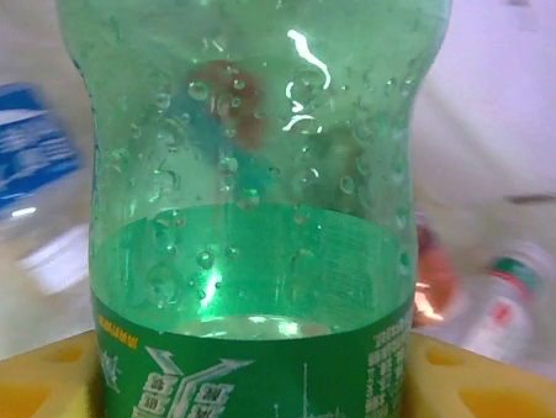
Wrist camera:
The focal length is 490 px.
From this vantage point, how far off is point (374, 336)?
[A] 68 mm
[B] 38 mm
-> A
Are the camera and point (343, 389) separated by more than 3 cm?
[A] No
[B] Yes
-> B
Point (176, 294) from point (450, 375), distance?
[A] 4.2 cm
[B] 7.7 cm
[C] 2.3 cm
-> A
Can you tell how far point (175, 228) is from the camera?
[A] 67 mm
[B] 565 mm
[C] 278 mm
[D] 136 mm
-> A
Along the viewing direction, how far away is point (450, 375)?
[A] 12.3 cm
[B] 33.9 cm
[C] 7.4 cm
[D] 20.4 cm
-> C
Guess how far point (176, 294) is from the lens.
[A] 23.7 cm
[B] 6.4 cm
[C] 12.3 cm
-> B
